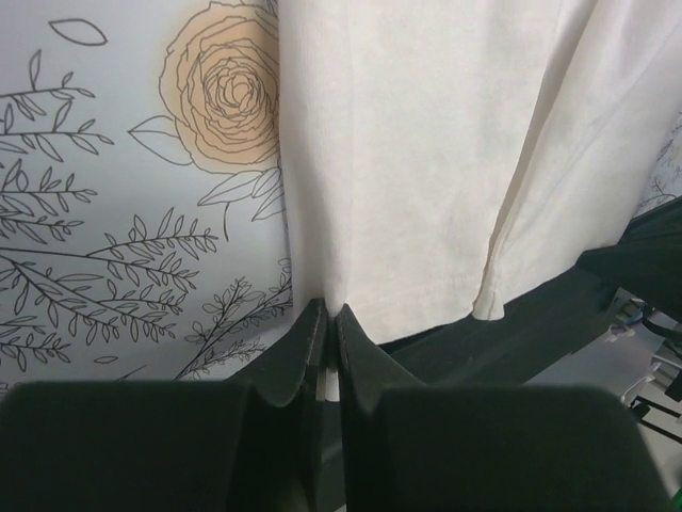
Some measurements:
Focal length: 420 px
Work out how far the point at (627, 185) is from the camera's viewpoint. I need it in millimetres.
Roughly 259 millimetres.

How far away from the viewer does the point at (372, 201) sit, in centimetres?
Its depth is about 14.6 centimetres.

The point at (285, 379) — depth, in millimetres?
Estimated at 79 millimetres.

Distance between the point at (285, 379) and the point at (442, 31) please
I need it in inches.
About 4.5 inches.

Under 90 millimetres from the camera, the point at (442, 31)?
No

